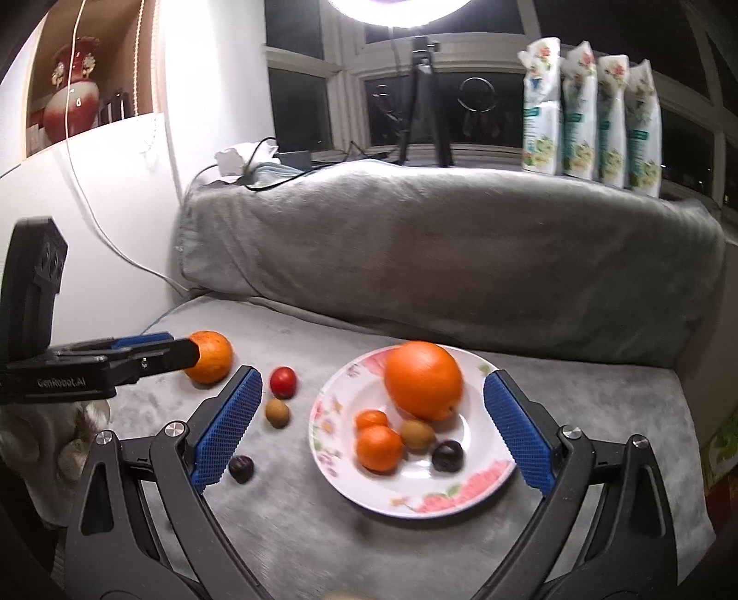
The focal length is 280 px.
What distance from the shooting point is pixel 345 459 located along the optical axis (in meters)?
0.196

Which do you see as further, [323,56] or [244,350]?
[323,56]

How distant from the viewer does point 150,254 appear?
416mm

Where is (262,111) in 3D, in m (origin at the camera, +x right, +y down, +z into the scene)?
(-0.278, -0.460, 0.586)

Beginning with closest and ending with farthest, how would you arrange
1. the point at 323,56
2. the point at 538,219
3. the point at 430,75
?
the point at 538,219, the point at 430,75, the point at 323,56

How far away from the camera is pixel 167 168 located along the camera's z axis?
409 mm

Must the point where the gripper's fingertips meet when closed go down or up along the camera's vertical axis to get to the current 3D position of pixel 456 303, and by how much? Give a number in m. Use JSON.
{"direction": "up", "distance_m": 0.022}

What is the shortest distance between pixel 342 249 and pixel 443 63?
0.892 metres

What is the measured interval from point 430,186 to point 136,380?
0.286 meters

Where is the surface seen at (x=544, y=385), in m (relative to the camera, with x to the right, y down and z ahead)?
(0.183, 0.100, 0.247)

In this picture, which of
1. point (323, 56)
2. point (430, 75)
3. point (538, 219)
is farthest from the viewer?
point (323, 56)

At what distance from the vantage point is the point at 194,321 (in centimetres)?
42.6

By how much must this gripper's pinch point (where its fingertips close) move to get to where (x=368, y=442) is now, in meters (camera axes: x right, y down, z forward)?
(-0.003, 0.077, 0.063)

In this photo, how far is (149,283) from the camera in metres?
0.421

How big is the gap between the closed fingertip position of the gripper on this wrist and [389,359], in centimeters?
11.8

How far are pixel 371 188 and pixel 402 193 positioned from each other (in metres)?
0.036

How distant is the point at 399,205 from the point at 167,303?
0.489m

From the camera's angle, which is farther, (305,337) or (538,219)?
(305,337)

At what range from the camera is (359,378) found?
269 mm

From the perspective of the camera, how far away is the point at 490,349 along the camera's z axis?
31.3 cm

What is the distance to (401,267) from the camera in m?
0.303

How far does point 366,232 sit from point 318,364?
0.161m

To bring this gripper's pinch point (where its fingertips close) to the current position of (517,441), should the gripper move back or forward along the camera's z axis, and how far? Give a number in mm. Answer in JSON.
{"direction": "back", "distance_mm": 52}

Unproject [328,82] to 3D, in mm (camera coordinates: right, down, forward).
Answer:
(-165, -802, 872)

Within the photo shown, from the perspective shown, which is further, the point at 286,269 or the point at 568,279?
the point at 286,269

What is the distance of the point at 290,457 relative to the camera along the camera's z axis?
0.709 ft

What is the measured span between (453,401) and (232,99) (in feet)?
2.355
